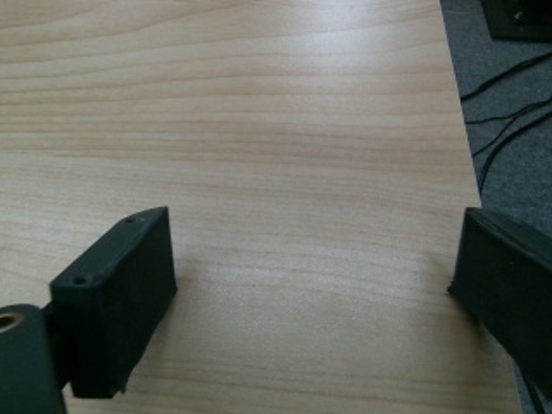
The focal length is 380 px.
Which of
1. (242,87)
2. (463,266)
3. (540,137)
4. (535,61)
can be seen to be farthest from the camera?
(535,61)

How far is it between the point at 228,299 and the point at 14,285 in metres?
0.060

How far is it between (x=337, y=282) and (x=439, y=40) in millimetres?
111

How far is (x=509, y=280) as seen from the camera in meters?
0.070

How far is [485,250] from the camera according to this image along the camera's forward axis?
76 millimetres

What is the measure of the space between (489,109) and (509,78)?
163 mm

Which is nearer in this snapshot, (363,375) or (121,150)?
(363,375)

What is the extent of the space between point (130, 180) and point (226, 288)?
48mm

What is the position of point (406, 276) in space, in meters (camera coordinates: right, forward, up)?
(0.036, 0.103, -0.019)

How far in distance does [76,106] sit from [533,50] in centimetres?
151.0

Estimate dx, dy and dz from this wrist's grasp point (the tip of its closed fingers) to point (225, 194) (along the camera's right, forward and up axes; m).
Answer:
(-0.027, 0.005, 0.010)

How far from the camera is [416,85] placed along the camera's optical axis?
13.7cm

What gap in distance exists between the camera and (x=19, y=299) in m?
0.103

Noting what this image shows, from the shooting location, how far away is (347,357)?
93 millimetres

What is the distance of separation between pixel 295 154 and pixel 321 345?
6.0 centimetres

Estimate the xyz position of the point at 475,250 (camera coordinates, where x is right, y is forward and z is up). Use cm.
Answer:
(4.3, 7.9, -0.9)

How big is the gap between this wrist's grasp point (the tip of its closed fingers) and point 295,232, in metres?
0.006

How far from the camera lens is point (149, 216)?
3.20 inches

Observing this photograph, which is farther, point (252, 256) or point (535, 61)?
point (535, 61)

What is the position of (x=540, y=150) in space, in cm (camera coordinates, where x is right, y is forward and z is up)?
(74.3, 102.8, 15.7)

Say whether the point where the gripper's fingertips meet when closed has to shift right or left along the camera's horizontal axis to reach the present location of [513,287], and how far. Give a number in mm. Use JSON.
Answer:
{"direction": "right", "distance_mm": 33}

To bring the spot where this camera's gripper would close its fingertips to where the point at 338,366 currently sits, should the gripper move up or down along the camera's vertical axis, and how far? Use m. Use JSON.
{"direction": "down", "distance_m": 0.033}

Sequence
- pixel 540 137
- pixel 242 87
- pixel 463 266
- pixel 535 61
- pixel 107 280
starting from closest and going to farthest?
pixel 107 280 → pixel 463 266 → pixel 242 87 → pixel 540 137 → pixel 535 61

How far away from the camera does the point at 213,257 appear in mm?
107

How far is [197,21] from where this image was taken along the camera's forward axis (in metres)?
0.157

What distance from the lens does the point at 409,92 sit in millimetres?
136

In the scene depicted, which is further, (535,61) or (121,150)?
(535,61)
